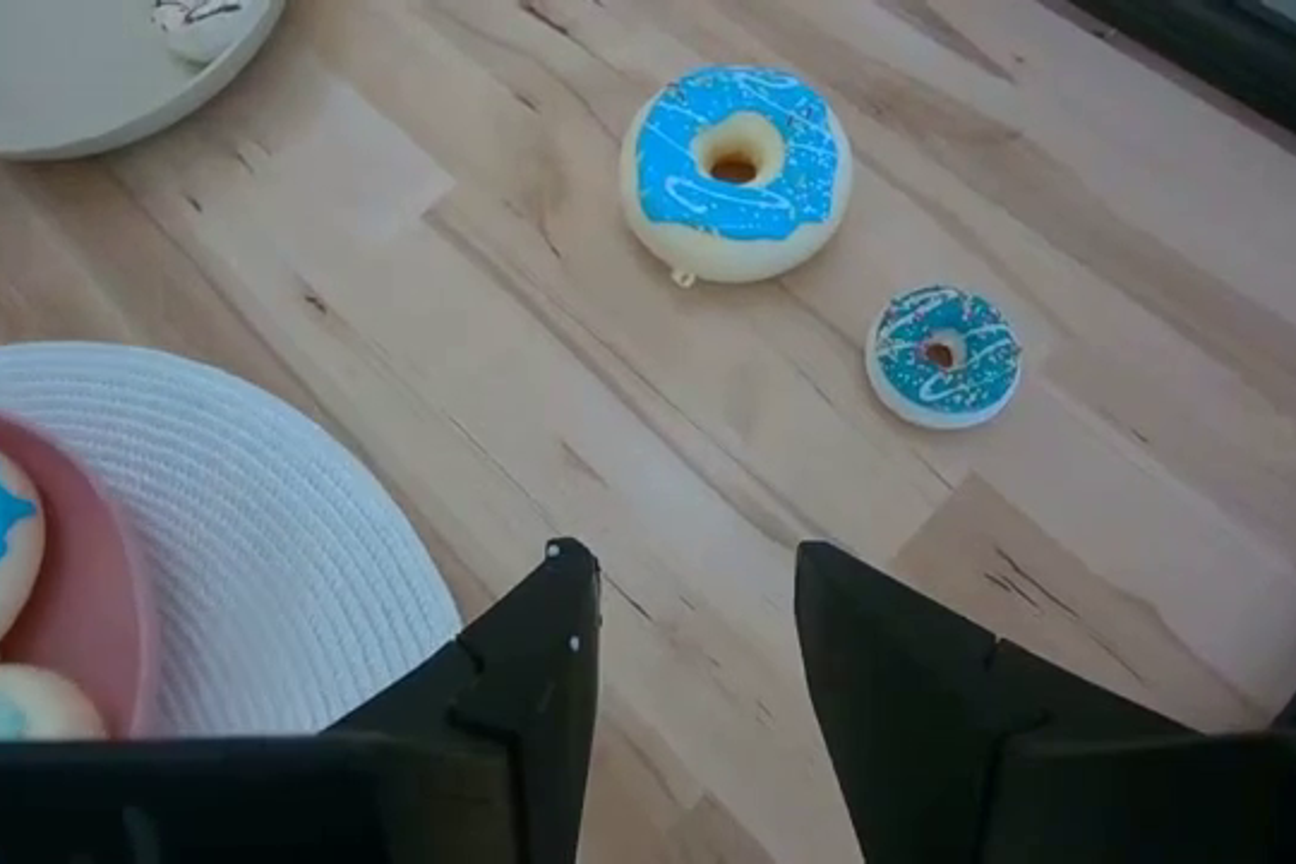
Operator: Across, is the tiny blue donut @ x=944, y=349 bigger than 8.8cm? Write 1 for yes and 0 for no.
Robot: 0
